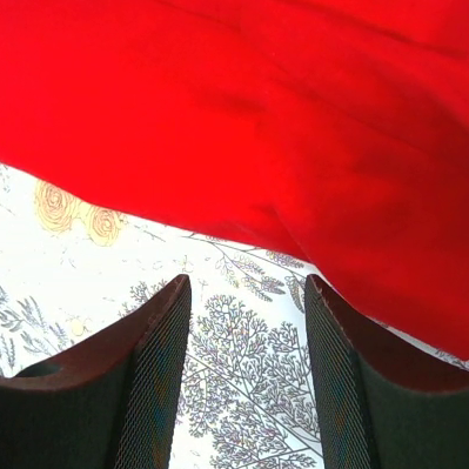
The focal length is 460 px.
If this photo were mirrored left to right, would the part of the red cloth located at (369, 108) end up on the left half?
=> yes
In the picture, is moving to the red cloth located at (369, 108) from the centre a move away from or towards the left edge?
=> away from
